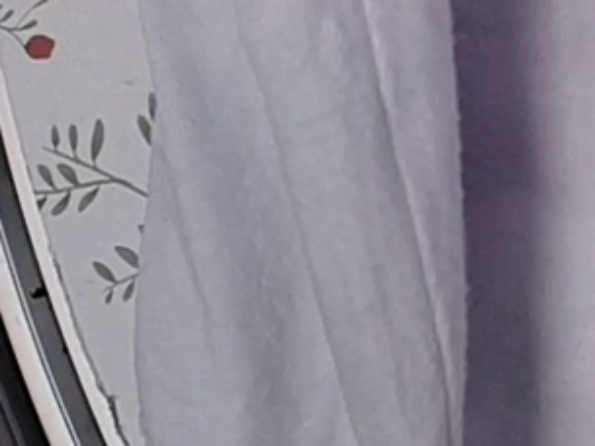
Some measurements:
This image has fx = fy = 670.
What's the range from the camera to the point at (457, 63)?
1) 2.5 in 2) 4.2 in
Answer:
2
Need to know the nearer one: the point at (549, 409) or the point at (59, 443).
1) the point at (59, 443) 2) the point at (549, 409)
Answer:
2
Tell me if the point at (584, 20) is beyond 3 in from the camera.
1) No 2) Yes
Answer:
2
Is the point at (558, 141) nearer to the camera than the point at (136, 278), or the other way round?
1) the point at (558, 141) 2) the point at (136, 278)
Answer:
1
What distance separates the point at (539, 368) from the camera?
1) 1.3 in 2) 1.9 in 3) 4.1 in 4) 2.8 in
Answer:
3
